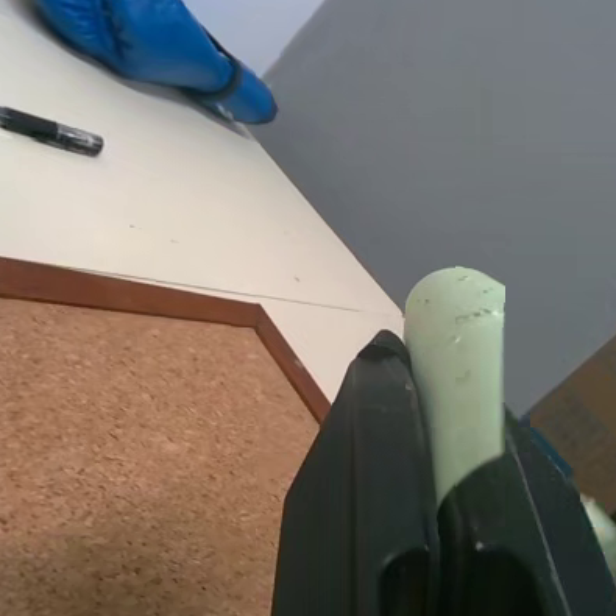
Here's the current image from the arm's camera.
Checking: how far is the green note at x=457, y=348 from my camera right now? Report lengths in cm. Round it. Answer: Roughly 8 centimeters
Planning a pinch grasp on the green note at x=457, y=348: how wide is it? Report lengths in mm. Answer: Roughly 10 millimeters
